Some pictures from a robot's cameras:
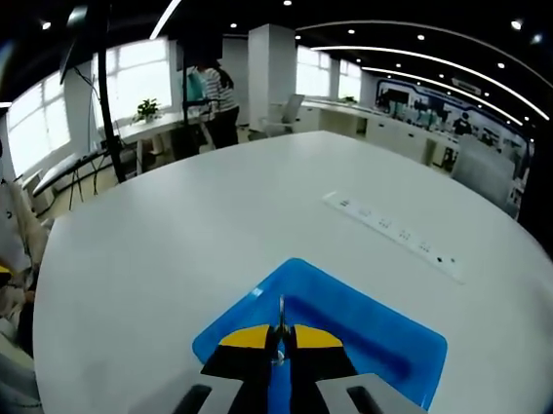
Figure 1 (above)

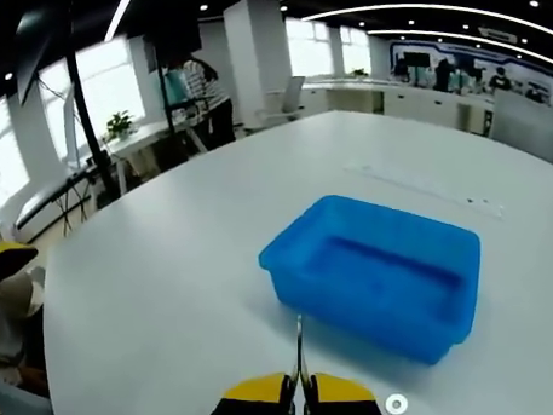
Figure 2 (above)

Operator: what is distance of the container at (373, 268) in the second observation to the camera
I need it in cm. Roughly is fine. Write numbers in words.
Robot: twenty-three centimetres
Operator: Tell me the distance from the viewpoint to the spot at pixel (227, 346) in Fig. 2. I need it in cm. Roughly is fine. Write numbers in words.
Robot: nineteen centimetres
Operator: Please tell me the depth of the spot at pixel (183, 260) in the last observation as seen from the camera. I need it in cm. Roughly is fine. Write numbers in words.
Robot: thirty-one centimetres
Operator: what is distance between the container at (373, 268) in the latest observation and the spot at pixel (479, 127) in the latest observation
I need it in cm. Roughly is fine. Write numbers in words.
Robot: four hundred thirty-five centimetres
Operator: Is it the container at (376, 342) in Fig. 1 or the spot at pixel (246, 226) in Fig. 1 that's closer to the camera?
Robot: the container at (376, 342) in Fig. 1
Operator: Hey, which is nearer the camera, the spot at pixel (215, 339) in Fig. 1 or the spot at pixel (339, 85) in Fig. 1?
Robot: the spot at pixel (215, 339) in Fig. 1
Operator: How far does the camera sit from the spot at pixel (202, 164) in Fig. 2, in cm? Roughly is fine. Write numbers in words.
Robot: sixty-five centimetres
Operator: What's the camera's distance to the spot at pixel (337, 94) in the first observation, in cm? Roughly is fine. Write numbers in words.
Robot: five hundred twenty centimetres
